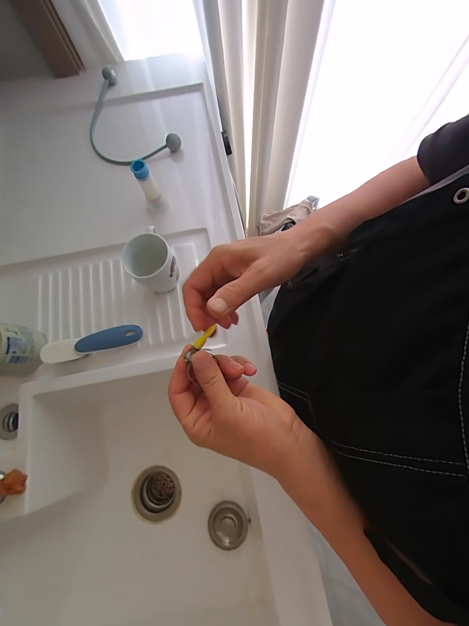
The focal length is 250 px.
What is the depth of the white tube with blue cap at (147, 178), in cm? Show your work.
Opposite edges: (135, 160), (157, 200)
Real size across the view ≈ 8.6 cm
Size in the image = √((157 - 135)² + (200 - 160)²) = 46 px
Distance from the camera = focal length · real size / size in the image = 250 · 8.6 / 46 = 46.7 cm
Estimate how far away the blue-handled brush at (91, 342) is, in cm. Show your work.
Opposite edges: (40, 357), (142, 331)
Real size across the view ≈ 19.1 cm
Size in the image = √((142 - 40)² + (357 - 331)²) = 105 px
Distance from the camera = focal length · real size / size in the image = 250 · 19.1 / 105 = 45.5 cm
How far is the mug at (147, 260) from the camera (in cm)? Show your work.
Opposite edges: (130, 240), (176, 286)
Real size across the view ≈ 11.5 cm
Size in the image = √((176 - 130)² + (286 - 240)²) = 65 px
Distance from the camera = focal length · real size / size in the image = 250 · 11.5 / 65 = 44.2 cm
